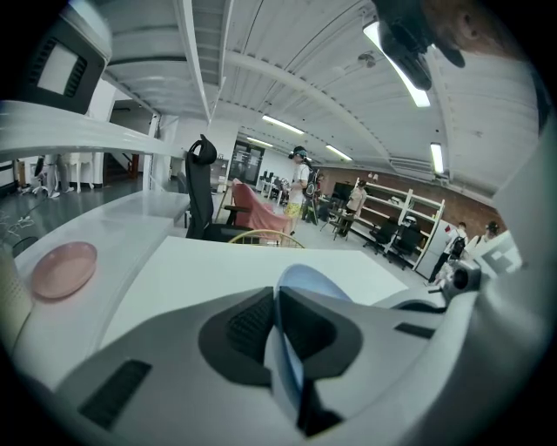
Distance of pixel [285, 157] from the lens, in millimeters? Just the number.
4914
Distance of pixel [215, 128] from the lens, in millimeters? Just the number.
3579
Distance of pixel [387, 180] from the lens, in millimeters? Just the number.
3706
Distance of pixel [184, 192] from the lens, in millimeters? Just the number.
1398
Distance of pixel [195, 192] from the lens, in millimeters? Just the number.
636
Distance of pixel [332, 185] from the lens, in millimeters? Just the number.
5330
